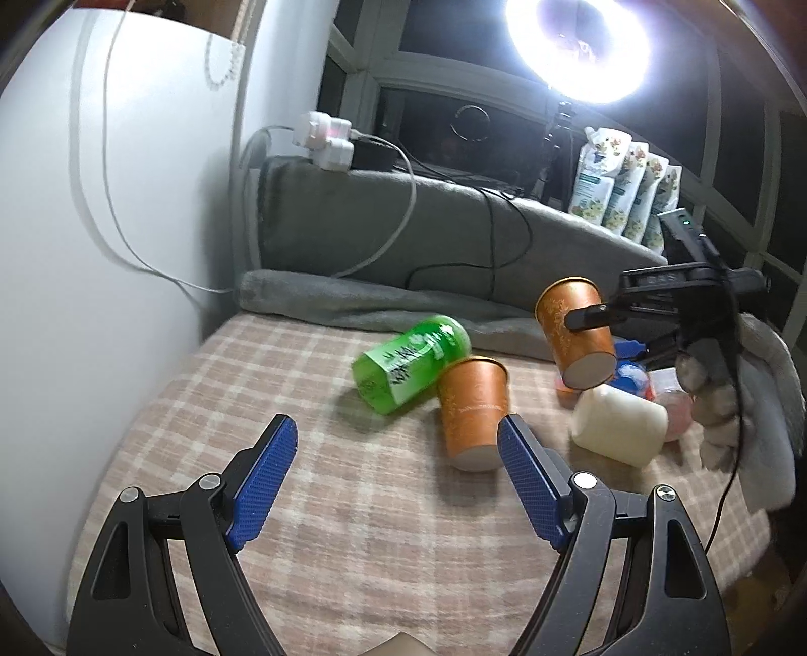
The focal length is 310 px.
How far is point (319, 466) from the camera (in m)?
0.228
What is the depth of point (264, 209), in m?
0.377
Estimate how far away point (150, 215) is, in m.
0.233
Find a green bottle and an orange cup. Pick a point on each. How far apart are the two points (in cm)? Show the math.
Green bottle: at (404, 365), depth ≈ 27.1 cm
Orange cup: at (472, 388), depth ≈ 25.3 cm
Offset in the image plane ≈ 5.9 cm
Depth offset = 27.1 − 25.3 = 1.8 cm
Distance = √(offset in the image plane² + depth offset²) = √(5.9² + 1.8²) = 6.2 cm
